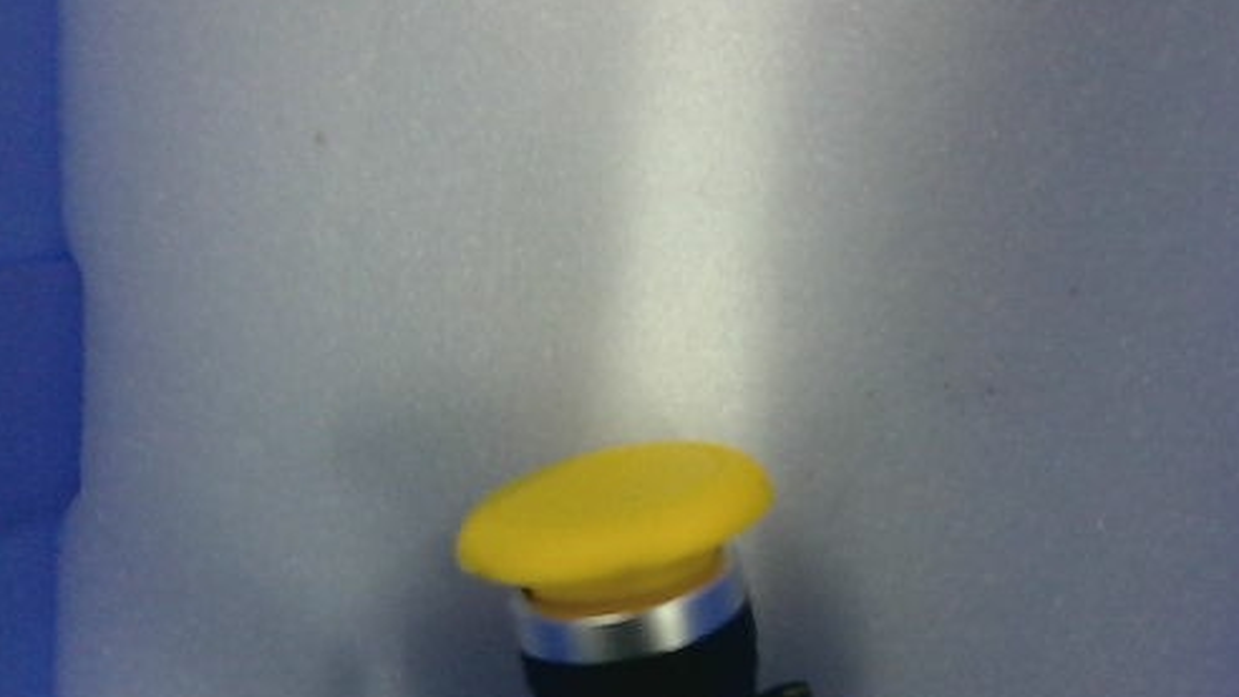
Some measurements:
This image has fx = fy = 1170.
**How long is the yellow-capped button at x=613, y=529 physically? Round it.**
4 cm

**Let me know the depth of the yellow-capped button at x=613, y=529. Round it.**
14 cm

